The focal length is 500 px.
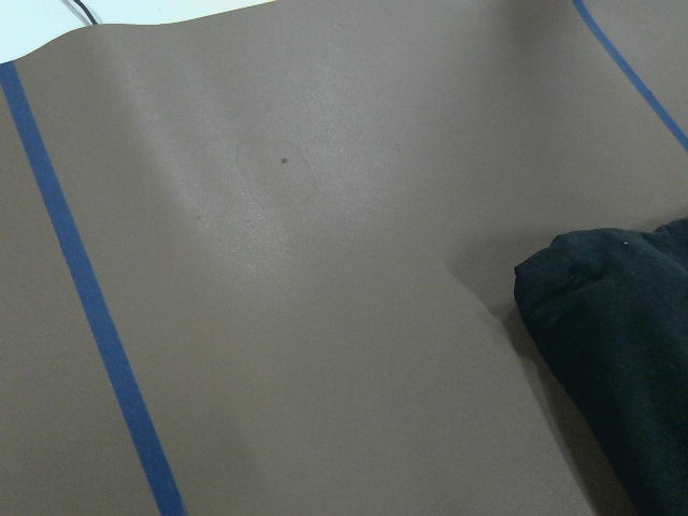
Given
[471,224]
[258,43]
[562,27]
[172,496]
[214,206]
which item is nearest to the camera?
[172,496]

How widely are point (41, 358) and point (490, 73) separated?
32.0 centimetres

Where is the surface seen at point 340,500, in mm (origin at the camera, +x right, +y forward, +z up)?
(-2, 229, -110)

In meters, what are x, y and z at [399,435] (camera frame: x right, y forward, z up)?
(0.027, 0.245, -0.086)

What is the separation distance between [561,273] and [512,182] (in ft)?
0.222

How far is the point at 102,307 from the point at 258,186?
10.2 cm

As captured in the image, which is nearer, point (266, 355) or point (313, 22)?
point (266, 355)

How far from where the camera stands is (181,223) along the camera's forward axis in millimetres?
265

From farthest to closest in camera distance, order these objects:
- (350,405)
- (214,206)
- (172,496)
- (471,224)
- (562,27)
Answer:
(562,27)
(471,224)
(214,206)
(350,405)
(172,496)

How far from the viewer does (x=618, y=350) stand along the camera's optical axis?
0.880ft

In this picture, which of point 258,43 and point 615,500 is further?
point 258,43

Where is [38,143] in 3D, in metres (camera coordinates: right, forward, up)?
(-0.164, 0.267, 0.063)

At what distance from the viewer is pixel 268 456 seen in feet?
0.756

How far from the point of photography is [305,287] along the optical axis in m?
0.264

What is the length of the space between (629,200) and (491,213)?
3.98 inches

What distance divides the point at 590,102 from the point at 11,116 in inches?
14.45

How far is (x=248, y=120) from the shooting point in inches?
11.70

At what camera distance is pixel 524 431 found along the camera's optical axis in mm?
257

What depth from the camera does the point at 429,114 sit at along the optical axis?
32.4 cm

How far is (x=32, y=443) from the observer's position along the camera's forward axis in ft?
0.707

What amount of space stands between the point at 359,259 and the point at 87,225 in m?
0.142

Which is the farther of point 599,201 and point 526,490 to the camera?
point 599,201

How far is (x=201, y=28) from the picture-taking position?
0.316m
